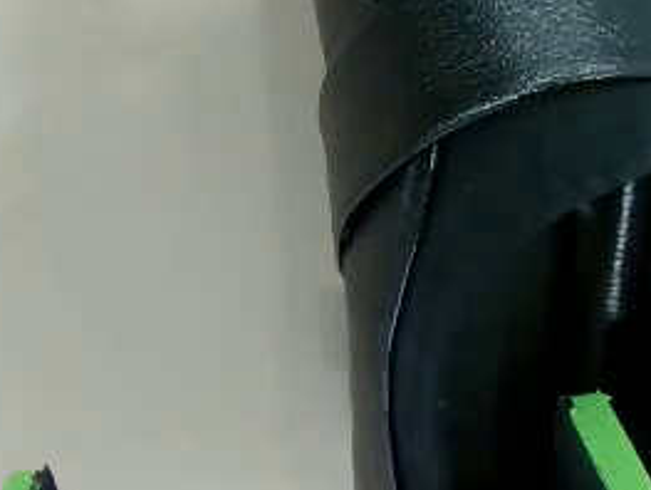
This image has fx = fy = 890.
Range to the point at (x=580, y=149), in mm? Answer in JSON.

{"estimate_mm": 113}

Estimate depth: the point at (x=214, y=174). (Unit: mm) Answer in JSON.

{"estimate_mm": 192}

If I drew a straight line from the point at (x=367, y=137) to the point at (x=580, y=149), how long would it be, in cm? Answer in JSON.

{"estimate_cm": 3.1}

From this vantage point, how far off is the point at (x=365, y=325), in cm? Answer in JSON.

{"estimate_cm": 12.7}

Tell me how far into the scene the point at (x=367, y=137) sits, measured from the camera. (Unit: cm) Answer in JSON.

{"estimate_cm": 12.7}

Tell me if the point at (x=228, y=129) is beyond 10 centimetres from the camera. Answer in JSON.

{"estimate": true}

